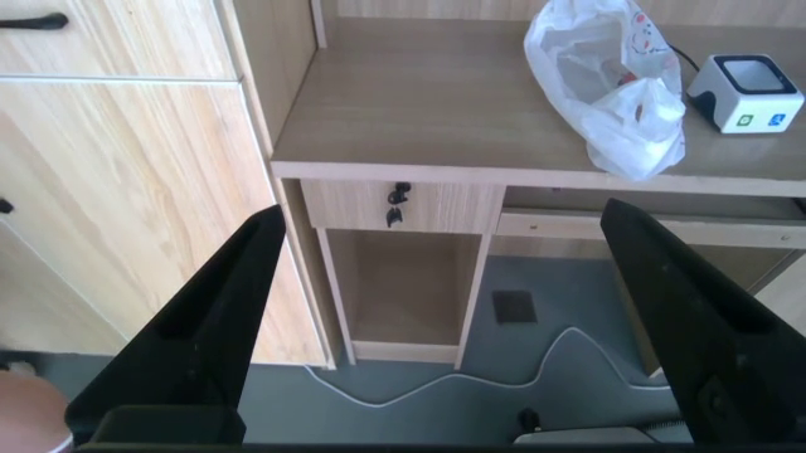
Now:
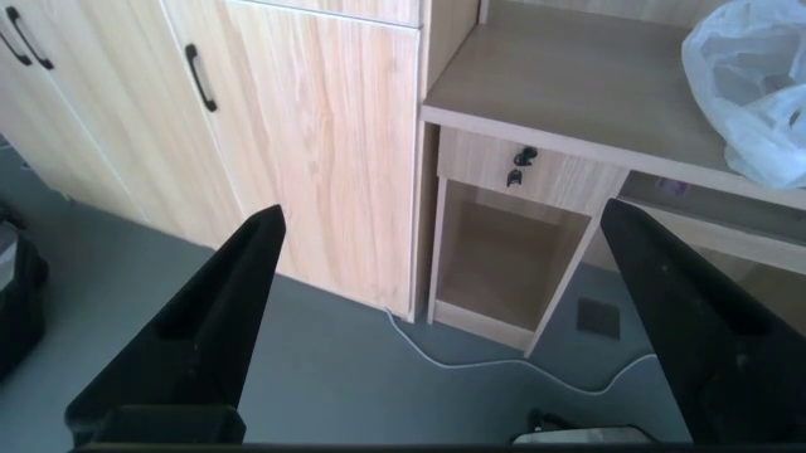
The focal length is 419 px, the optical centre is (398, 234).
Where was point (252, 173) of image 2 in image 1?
[93, 267]
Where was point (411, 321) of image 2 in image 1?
[332, 368]
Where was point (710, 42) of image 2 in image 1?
[548, 36]
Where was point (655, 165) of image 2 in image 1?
[528, 177]
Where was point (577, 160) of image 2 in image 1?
[452, 185]
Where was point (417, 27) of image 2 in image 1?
[236, 79]
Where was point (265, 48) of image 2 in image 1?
[50, 130]
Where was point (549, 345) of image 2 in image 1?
[476, 349]
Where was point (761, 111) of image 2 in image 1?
[609, 109]
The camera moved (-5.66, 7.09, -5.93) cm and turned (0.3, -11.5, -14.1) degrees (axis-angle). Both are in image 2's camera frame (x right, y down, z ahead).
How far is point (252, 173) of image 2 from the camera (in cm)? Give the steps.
Match in image 1: (93, 267)
Lens distortion: small
Without the rotation = (93, 267) rotated by (-0.3, 11.5, 14.1) degrees = (207, 208)
Disparity in x = 207 - 252 = -45 px
Pixels from centre = 207 - 398 = -191 px
Depth = (focal length × move right - pixels from centre × move ahead) / disparity = (419 × (-5.66) - (-191) × (-5.93)) / (-45) = (-2371.54 - 1132.63) / (-45) = -3504.17 / (-45) = 77.9 cm
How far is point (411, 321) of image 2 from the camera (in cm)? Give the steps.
Match in image 1: (332, 368)
Lens distortion: small
Without the rotation = (332, 368) rotated by (-0.3, 11.5, 14.1) degrees = (385, 358)
Disparity in y = 358 - 321 = 37 px
Pixels from centre = 358 - 234 = 124 px
Depth = (focal length × move down - pixels from centre × move ahead) / disparity = (419 × 7.09 - 124 × (-5.93)) / 37 = (2970.71 - (-735.32)) / 37 = 3706.03 / 37 = 100.2 cm
